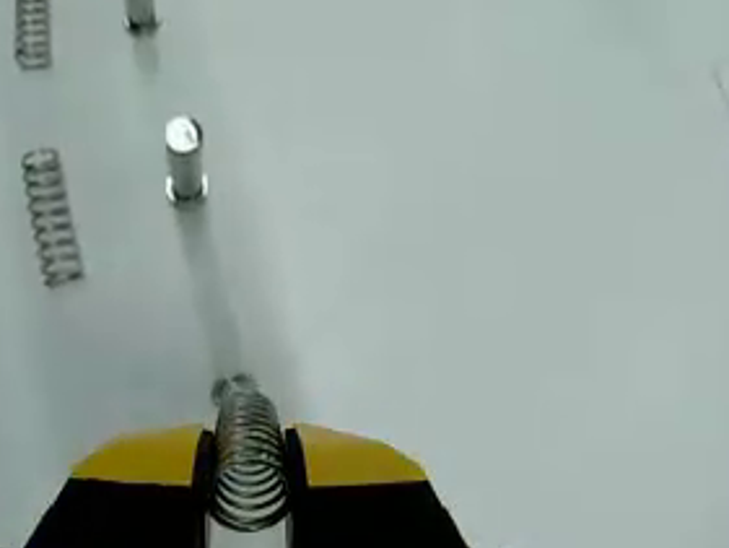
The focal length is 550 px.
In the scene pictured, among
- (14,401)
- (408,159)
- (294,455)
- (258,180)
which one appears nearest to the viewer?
(294,455)

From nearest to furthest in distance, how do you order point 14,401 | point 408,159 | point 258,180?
point 14,401 < point 258,180 < point 408,159

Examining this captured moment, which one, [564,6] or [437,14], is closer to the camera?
[437,14]

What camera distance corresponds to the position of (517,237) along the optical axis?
0.805ft

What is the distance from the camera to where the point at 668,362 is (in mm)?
265

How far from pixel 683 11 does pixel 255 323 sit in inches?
14.78

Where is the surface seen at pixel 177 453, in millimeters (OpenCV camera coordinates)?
(-34, 35, 98)

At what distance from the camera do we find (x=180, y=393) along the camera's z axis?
193 mm

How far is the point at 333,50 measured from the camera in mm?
234

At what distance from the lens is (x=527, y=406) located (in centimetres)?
23.5

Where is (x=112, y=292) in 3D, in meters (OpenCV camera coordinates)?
(-0.093, 0.008, 0.190)

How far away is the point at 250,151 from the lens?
215 millimetres

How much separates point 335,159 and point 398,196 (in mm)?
30

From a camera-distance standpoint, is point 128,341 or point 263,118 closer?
point 128,341

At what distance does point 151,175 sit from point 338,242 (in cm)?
7.9

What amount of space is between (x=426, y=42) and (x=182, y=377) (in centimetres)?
18.7

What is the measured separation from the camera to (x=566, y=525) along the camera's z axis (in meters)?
0.233

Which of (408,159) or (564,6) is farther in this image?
(564,6)

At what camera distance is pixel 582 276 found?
254 millimetres

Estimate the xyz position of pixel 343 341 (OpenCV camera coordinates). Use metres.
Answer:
(-0.007, 0.026, 0.214)

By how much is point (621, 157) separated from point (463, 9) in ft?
0.383

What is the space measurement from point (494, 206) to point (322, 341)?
3.87 inches

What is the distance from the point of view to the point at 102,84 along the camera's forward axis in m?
0.200
